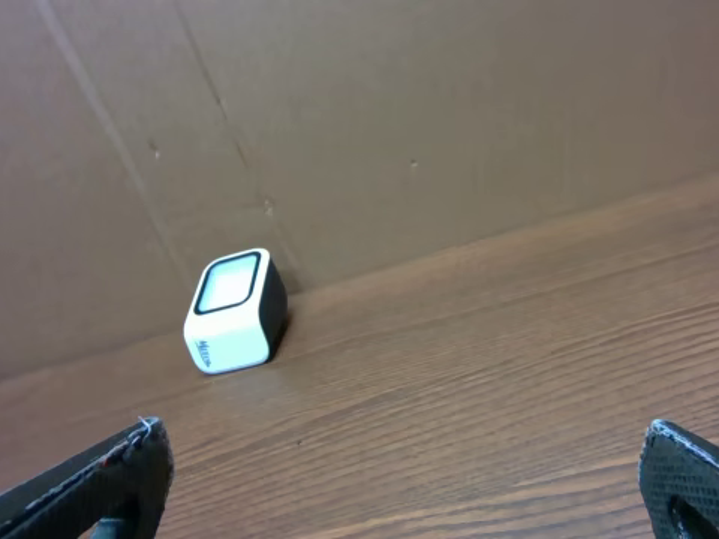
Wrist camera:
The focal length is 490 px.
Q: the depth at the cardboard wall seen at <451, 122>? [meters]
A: ~0.569 m
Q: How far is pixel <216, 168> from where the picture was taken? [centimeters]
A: ~61.9 cm
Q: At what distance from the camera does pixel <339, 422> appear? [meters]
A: ~0.403 m
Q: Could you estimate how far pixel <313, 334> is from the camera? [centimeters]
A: ~55.4 cm
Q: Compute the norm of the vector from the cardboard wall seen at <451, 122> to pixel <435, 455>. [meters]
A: ~0.390 m
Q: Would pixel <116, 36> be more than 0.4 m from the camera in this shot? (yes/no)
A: yes
